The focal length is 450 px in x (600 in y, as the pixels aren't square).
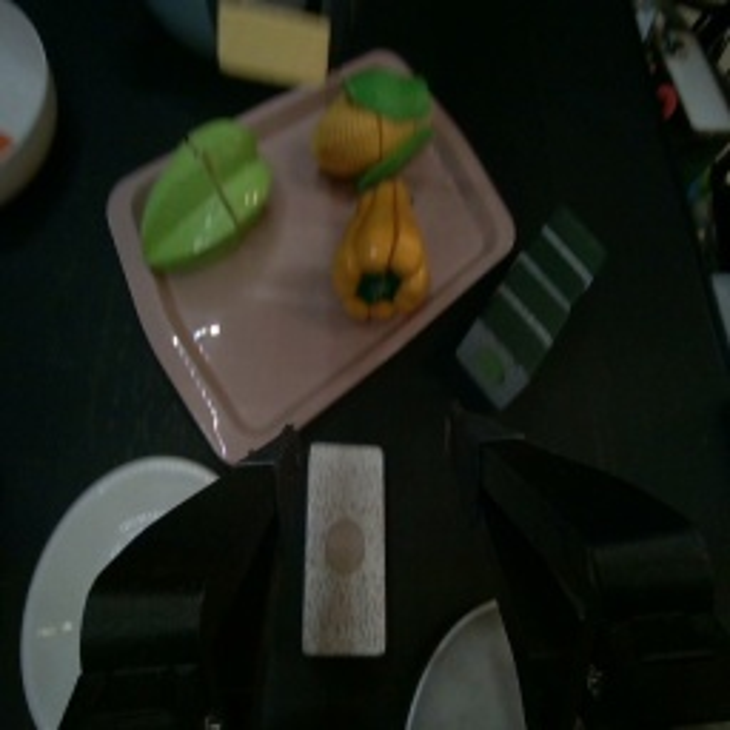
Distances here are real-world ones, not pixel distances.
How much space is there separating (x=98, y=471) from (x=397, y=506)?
143mm

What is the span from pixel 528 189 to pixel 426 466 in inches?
6.30

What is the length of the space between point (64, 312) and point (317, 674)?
0.181 m

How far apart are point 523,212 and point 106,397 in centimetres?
25.5

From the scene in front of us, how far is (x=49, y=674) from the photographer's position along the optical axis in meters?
0.175

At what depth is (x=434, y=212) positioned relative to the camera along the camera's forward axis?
0.279 meters

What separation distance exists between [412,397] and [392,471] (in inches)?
1.25

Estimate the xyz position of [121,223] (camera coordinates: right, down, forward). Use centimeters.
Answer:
(-12.9, -5.7, 23.4)

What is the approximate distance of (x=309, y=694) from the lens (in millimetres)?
197

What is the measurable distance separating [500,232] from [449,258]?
33mm

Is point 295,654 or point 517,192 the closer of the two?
point 295,654

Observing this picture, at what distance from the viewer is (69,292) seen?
22.4cm

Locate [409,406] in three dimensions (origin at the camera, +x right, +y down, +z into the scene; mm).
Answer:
(23, 15, 239)

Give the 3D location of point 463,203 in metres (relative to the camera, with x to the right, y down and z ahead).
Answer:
(0.060, -0.077, 0.278)

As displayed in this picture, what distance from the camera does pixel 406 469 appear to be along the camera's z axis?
23.2 cm

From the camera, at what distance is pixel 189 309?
23.0 cm

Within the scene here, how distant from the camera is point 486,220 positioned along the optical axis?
0.895 feet

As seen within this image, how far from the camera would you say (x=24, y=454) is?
0.660 ft

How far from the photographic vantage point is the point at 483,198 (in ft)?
0.904
